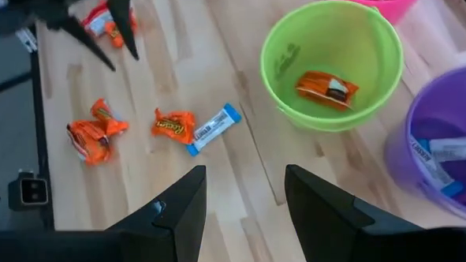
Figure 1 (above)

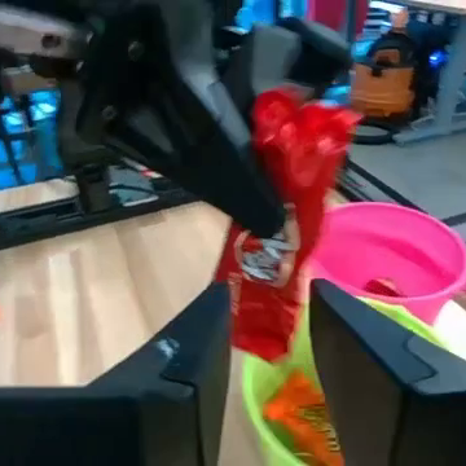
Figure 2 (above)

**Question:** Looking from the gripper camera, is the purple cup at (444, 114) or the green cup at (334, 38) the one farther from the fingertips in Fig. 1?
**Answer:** The purple cup

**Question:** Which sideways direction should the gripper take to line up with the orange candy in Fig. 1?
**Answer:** Left

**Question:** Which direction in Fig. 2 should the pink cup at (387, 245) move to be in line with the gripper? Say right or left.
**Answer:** Left

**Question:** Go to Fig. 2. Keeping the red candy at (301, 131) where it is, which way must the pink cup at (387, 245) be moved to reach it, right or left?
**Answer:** Left

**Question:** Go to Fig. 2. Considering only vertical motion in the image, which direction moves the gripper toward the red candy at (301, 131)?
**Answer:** Up

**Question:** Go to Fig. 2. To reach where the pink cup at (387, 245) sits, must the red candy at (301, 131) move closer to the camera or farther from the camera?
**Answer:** Farther

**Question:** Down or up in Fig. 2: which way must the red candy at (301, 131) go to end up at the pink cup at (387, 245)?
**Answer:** Down

